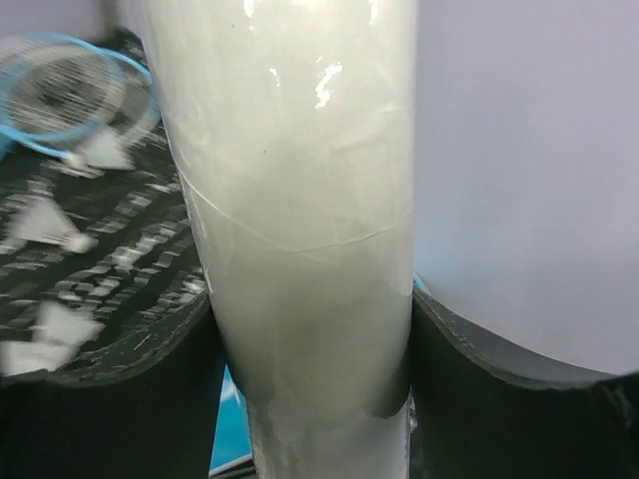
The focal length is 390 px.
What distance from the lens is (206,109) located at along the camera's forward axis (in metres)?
0.079

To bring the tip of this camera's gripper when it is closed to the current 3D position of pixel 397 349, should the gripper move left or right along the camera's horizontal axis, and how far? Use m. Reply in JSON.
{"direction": "right", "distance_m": 0.024}

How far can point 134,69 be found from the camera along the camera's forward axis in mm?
711

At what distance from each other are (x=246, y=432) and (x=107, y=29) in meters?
0.765

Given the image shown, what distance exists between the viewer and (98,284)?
0.517 metres

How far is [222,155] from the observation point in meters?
0.082

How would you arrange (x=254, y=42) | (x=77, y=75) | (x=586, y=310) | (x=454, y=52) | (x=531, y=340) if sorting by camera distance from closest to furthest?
(x=254, y=42), (x=454, y=52), (x=586, y=310), (x=531, y=340), (x=77, y=75)

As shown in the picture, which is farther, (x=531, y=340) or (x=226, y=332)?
(x=531, y=340)

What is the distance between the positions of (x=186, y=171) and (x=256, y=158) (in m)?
0.020

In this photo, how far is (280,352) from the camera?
4.08 inches

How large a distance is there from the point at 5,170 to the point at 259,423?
2.051 ft

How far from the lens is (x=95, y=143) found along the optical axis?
612 millimetres

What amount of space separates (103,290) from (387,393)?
50.4cm

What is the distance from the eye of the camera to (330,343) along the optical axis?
10.2cm

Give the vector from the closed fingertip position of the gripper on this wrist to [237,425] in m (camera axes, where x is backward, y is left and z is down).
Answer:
(-0.332, 0.105, 0.206)

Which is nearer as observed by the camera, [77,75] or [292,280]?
[292,280]

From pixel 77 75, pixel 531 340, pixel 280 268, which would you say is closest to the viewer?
pixel 280 268

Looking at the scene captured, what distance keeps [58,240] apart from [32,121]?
0.217m

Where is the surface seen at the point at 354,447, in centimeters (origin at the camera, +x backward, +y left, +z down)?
(-12.1, -1.0, 6.4)

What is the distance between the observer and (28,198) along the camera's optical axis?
0.540 meters

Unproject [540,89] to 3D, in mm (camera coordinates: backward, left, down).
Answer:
(-391, -220, -156)

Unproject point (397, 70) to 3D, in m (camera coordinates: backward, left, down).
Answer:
(-0.083, -0.016, -0.037)

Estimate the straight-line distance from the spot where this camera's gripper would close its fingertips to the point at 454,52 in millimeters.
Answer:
381

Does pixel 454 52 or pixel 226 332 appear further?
pixel 454 52

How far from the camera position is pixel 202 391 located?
4.21 inches

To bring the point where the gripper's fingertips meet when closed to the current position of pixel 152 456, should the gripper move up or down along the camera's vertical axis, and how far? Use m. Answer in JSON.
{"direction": "down", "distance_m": 0.023}

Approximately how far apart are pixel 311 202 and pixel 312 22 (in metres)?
0.035
